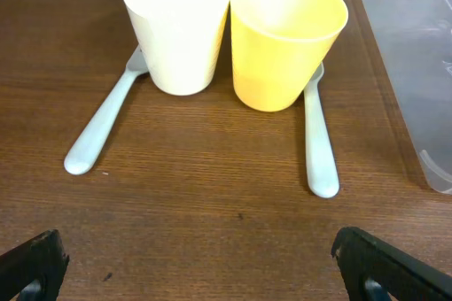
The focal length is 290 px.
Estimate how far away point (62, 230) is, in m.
0.19
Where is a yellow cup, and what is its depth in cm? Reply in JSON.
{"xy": [289, 14], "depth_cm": 22.3}
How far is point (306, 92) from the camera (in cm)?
25.2
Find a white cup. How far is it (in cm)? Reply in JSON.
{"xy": [187, 52], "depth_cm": 20.7}
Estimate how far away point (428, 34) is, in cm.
30.4
